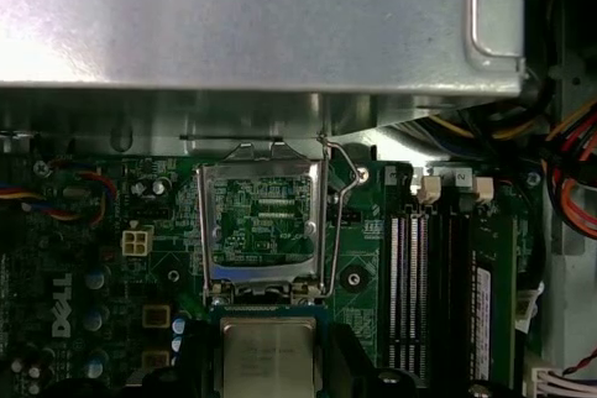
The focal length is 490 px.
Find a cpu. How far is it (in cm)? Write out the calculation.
Pixel: (268, 367)
Opposite edges: (223, 368), (318, 368)
Size in pixels = 318 - 223 = 95 px
True size: about 3.0 cm
Depth = focal length * true size / size in pixels = 490 * 3.0 / 95 = 15.5 cm
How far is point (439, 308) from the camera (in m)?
0.199
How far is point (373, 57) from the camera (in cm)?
6.4
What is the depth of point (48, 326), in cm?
20.2
